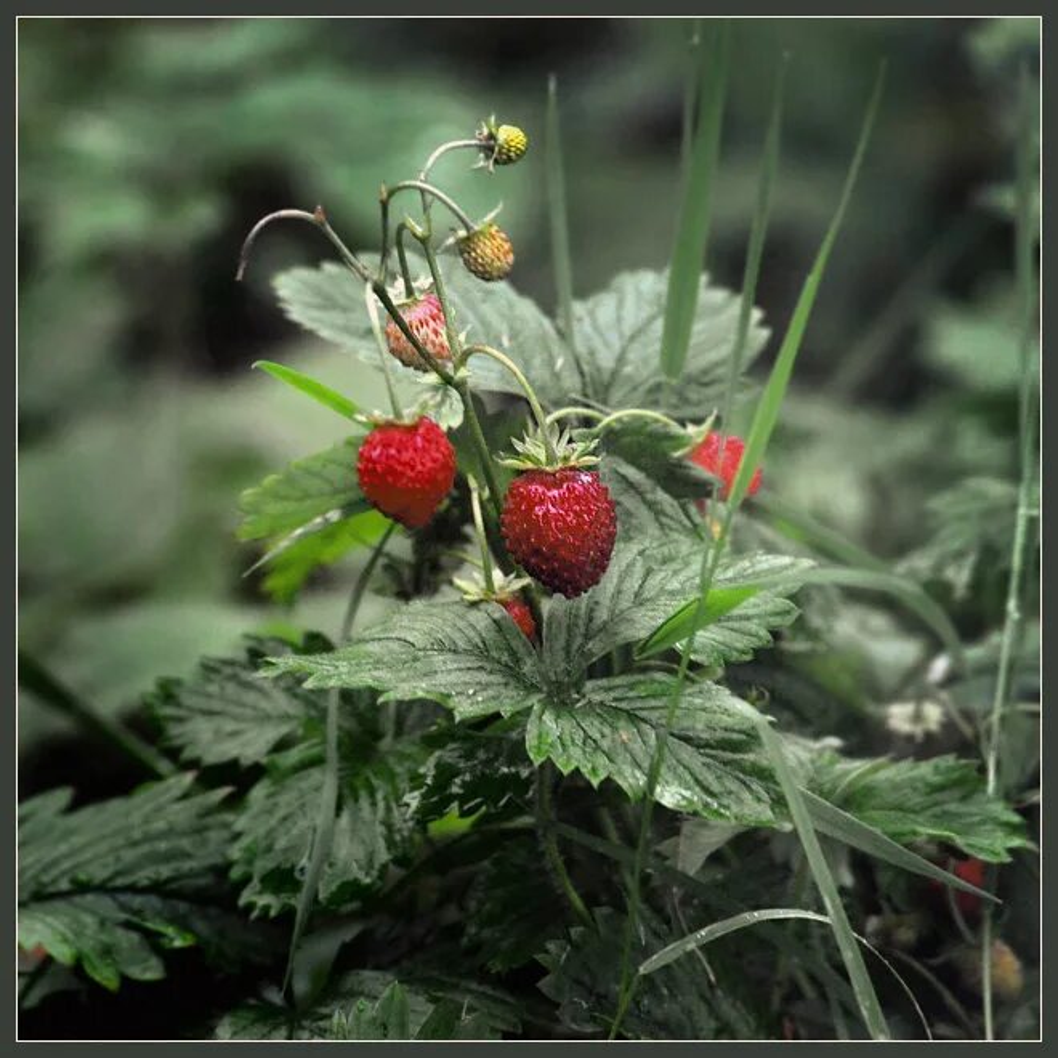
1. Is the separation between the strawberry leaf @ (433, 659) and the camera under 8 in? Answer in JSON.
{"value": false}
2. Is the separation between the serrated green leaf @ (369, 1012) and the camera under 21 in? Answer in JSON.
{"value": true}
3. Is the separation between the grass blade @ (800, 318) and the camera under 20 in? Answer in JSON.
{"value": true}
4. Is the separation between the spot at (467, 754) and the camera under 8.1 in? Answer in JSON.
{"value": false}
